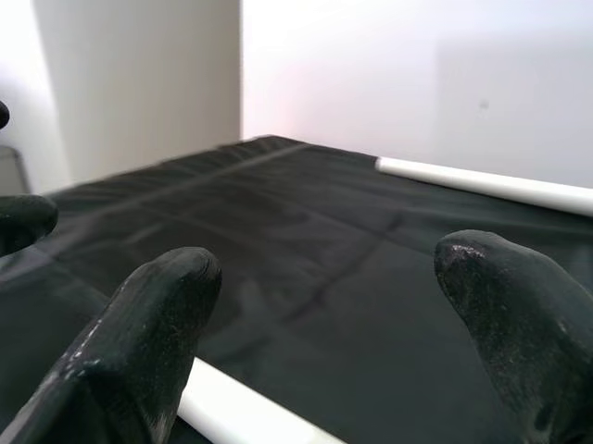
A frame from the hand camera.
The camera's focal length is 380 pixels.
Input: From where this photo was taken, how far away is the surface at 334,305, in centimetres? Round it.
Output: Estimated at 32 centimetres.
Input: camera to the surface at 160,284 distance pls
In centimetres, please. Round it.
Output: About 7 centimetres.
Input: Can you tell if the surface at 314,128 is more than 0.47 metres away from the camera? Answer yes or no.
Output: yes
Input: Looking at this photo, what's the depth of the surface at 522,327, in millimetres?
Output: Estimated at 69 millimetres.
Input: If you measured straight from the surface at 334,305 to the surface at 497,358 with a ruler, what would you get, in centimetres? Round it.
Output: Looks like 25 centimetres.
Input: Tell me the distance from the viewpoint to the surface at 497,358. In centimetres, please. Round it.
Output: Roughly 8 centimetres from the viewpoint.
